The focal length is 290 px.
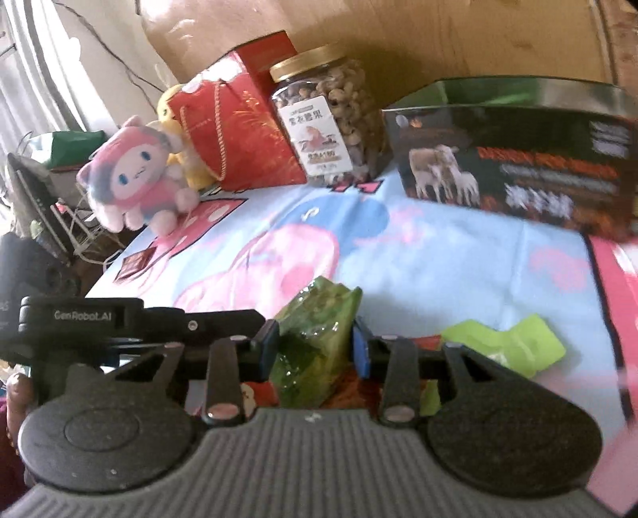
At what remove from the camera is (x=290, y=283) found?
22.6cm

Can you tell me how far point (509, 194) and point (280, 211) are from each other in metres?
0.236

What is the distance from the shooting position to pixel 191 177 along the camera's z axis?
497mm

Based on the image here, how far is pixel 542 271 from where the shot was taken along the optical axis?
133 mm

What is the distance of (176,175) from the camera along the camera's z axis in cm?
47.1

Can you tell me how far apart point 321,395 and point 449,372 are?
57 millimetres

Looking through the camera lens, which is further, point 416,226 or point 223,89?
point 223,89

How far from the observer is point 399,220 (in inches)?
9.01

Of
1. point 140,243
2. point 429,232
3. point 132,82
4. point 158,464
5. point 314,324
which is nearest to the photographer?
point 158,464

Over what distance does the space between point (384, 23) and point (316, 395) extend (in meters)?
0.384

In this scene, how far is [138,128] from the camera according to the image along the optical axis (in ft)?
1.324

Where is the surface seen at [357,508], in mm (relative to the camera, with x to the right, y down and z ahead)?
(7, 38, 32)

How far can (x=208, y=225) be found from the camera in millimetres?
396

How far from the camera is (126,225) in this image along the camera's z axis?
42.7cm

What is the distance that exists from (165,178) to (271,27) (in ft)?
0.995

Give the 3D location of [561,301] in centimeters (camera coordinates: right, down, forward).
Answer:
(13.3, 2.4, 11.4)

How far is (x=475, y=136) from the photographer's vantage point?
162 mm

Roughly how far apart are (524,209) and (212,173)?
1.440ft

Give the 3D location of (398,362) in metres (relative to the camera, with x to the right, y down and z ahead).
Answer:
(0.025, 0.030, 0.077)

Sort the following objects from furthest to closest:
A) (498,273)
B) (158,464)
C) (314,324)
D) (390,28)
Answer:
(390,28)
(498,273)
(314,324)
(158,464)

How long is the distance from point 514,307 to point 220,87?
372 mm

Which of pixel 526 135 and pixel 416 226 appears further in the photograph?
pixel 416 226

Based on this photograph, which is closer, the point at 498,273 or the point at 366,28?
the point at 498,273
